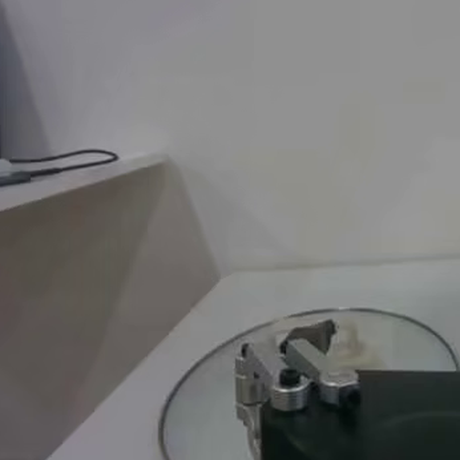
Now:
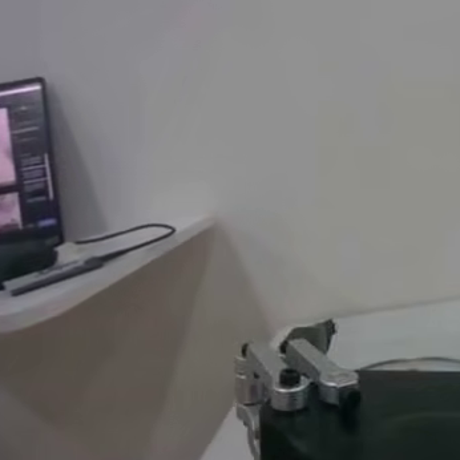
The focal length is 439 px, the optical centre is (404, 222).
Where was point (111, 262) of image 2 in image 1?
[41, 178]
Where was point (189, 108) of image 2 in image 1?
[147, 37]
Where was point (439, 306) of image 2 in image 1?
[384, 266]
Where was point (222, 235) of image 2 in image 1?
[173, 174]
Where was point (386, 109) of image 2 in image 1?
[350, 62]
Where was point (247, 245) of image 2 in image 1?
[198, 186]
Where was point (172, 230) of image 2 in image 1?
[114, 157]
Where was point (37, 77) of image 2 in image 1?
out of view
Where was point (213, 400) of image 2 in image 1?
[150, 342]
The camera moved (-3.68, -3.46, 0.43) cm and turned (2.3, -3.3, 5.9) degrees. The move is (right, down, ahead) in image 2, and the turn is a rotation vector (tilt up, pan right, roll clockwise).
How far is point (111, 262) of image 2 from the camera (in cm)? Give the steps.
Match in image 1: (41, 178)
Lens distortion: too large to triangulate
Depth by eye ≈ 48.2 cm
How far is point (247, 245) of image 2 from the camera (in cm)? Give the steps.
Match in image 1: (198, 186)
Lens distortion: small
Corrected for the turn = (198, 186) rotated by (-2.3, 3.3, -5.9) degrees = (227, 224)
Disparity in y = 224 - 245 = -21 px
Pixels from centre = 224 - 222 = 2 px
Depth = (focal length · move down - pixels from centre · move ahead) / disparity = (439 · (-3.46) - 2 · 0.43) / (-21) = (-1518.94 - 0.86) / (-21) = -1519.8 / (-21) = 72.4 cm
